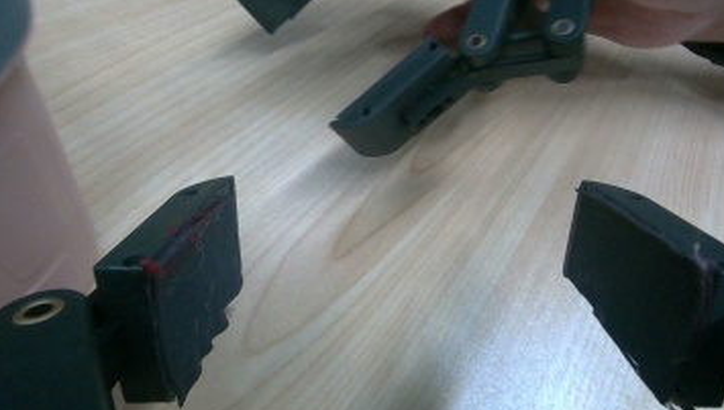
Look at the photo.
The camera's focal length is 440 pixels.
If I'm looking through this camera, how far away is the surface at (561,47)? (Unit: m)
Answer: Roughly 0.126 m
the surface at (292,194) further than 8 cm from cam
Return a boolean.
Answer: True
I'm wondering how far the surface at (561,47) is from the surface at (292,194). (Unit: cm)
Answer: Roughly 9.7 cm
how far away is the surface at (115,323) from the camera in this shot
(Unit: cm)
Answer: Roughly 6.4 cm
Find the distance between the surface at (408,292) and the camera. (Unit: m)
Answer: Roughly 0.140 m
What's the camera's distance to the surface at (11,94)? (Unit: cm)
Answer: Roughly 7.5 cm
